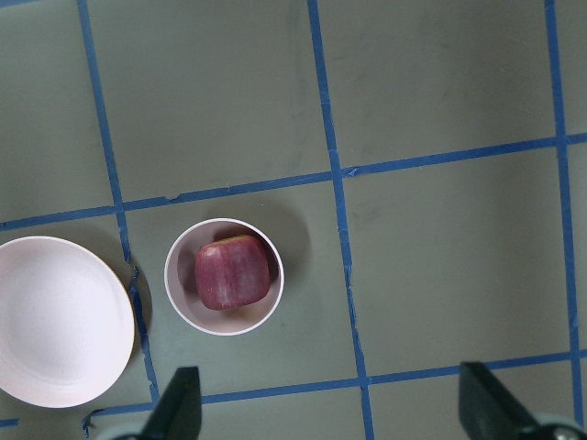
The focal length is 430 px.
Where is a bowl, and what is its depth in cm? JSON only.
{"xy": [241, 320], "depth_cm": 44.0}
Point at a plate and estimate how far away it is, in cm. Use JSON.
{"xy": [66, 311], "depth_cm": 48.3}
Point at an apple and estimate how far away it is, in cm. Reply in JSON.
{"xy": [231, 265], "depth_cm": 40.8}
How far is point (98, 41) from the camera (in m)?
0.450
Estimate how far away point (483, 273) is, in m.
0.461
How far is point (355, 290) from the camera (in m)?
0.470
